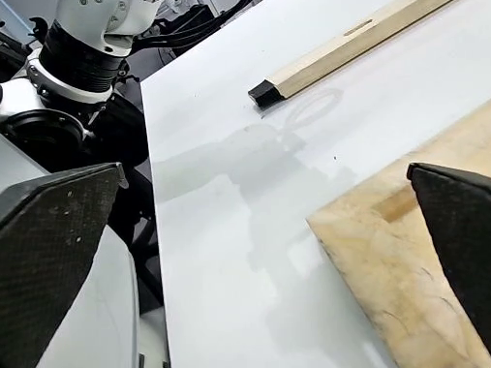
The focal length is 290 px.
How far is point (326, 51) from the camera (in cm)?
29.2
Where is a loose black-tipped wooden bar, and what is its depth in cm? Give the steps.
Pixel: (358, 34)
Opposite edges: (355, 27), (369, 50)
Size in pixels = sqrt((369 - 355)**2 + (50 - 27)**2) = 27 px
Real size ~ 2.6 cm
Distance from the camera = focal length * real size / size in pixels = 290 * 2.6 / 27 = 27.9 cm
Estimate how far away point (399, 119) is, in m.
0.22
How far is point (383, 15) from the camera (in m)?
0.29
